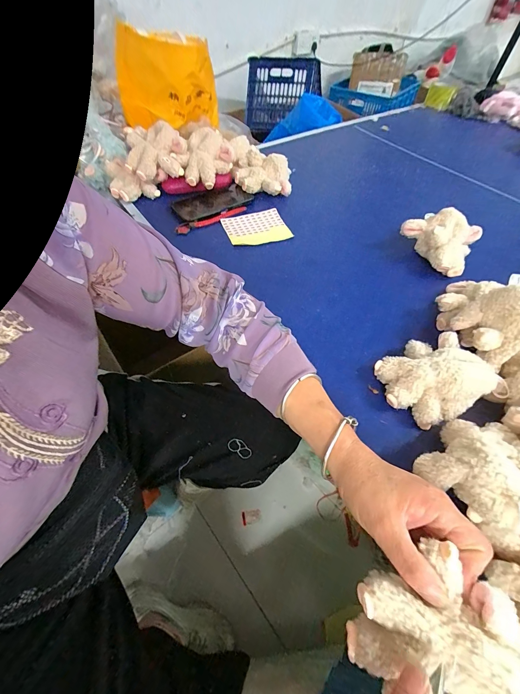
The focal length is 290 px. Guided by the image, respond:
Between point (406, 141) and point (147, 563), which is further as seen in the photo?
point (406, 141)

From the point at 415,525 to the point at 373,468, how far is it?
5.0cm

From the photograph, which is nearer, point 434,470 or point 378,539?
point 378,539

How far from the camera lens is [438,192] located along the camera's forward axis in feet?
2.270

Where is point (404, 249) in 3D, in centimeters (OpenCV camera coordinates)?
(27.4, -18.5, 55.7)

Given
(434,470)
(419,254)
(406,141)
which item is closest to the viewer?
(434,470)

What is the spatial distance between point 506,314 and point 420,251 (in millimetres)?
224

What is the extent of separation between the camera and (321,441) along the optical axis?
11.47 inches

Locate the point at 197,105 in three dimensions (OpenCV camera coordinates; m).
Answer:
(-0.157, -0.607, 0.737)

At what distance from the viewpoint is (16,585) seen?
302 mm

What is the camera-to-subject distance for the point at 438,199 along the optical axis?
2.213 feet

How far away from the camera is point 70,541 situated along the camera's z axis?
0.328 meters

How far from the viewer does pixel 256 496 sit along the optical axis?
78.7 centimetres

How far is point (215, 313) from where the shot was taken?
34.1cm

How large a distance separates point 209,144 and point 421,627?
0.735m

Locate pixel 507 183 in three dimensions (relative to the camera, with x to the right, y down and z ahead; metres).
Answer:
(0.592, -0.391, 0.702)

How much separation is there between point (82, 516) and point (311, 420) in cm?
28.5

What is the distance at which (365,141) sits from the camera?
814mm

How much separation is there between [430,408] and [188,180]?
0.584 metres

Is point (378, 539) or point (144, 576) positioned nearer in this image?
point (378, 539)

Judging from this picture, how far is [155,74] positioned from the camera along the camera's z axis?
0.644 meters

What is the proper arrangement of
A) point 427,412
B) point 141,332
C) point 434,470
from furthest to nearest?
point 141,332 > point 427,412 > point 434,470

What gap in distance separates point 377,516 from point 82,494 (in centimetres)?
32.4
